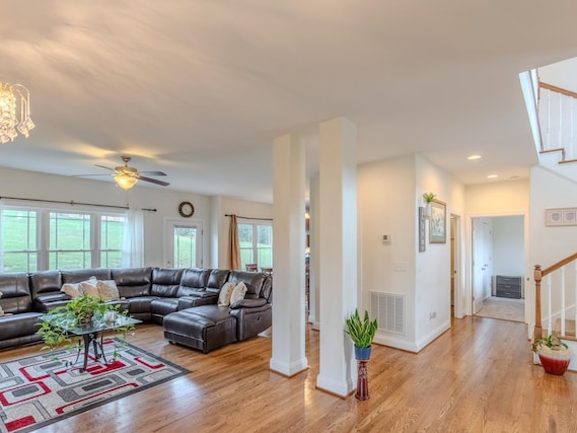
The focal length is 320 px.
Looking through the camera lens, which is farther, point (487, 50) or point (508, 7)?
point (487, 50)

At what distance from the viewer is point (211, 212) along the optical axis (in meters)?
8.60

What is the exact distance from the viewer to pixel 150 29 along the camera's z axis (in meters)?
1.82

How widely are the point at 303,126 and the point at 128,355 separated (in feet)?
11.5

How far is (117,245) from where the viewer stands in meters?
6.99

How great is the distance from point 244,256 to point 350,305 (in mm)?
6267

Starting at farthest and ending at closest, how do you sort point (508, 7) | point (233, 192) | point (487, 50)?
1. point (233, 192)
2. point (487, 50)
3. point (508, 7)

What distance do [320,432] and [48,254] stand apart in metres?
5.93

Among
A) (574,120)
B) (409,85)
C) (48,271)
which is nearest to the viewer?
(409,85)

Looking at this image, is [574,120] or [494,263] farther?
[494,263]

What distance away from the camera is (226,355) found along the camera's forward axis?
413cm

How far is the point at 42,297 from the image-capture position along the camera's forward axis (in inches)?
205

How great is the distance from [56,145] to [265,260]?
644cm

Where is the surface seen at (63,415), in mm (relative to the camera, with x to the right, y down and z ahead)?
(-1850, 1637, 2752)

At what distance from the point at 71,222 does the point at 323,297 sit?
18.2 feet

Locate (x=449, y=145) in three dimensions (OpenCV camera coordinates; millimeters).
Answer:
(1973, -868, 3893)

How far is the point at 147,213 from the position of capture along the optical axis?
7402mm

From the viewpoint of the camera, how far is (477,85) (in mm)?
2392

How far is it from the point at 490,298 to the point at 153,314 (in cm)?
777

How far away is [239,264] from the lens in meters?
8.68

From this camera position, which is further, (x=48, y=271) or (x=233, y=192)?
(x=233, y=192)

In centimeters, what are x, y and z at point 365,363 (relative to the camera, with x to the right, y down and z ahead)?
(71, 134, 294)

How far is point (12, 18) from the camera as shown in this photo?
1769 millimetres
